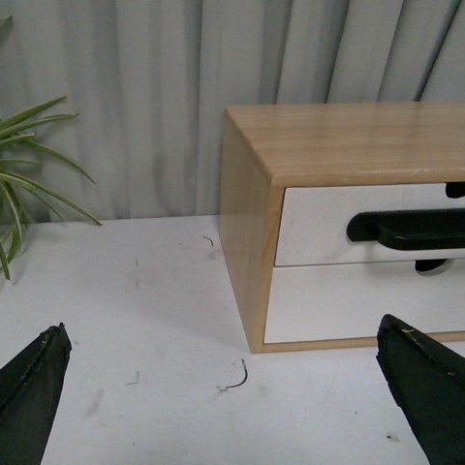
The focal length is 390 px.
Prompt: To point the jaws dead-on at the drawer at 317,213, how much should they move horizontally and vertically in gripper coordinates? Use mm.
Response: The gripper should go 112 mm right and 78 mm down.

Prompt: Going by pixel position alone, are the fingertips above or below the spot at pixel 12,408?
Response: The fingertips appear above the spot at pixel 12,408 in the picture.

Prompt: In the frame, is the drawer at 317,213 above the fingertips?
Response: Yes.

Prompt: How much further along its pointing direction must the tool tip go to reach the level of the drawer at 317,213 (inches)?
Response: About 8.6 in, forward only.

